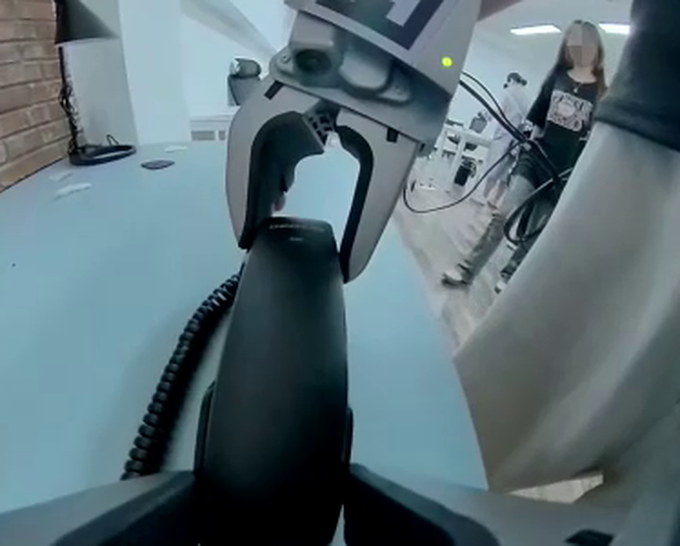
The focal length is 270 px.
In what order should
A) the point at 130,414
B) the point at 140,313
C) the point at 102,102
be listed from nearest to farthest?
1. the point at 130,414
2. the point at 140,313
3. the point at 102,102

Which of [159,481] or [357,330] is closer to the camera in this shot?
[159,481]

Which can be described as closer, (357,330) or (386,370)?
(386,370)

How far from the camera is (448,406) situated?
15.2 cm

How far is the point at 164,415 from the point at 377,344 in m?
0.135

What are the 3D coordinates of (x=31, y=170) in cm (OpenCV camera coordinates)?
(-71.8, -31.2, 41.2)

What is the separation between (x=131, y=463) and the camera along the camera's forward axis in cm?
7.6

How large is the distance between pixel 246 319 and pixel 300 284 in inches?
1.26

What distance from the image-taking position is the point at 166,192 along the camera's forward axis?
1.106ft

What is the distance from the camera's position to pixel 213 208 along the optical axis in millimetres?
308

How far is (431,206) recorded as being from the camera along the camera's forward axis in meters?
3.091

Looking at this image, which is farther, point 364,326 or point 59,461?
point 364,326

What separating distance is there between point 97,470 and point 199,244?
20.5cm

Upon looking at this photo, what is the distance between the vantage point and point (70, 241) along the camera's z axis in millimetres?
210

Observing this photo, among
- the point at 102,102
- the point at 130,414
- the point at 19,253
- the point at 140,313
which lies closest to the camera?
the point at 130,414

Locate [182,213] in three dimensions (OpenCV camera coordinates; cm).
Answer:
(-17.6, -7.5, 28.6)

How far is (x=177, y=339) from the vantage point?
0.478ft

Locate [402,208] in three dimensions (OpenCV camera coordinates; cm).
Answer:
(62.2, -63.9, 281.8)

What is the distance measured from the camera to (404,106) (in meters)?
0.157

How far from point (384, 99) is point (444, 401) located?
0.177 m

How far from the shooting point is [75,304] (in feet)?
0.476

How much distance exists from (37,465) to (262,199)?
21.1 cm

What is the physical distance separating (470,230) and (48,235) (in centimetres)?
308.0
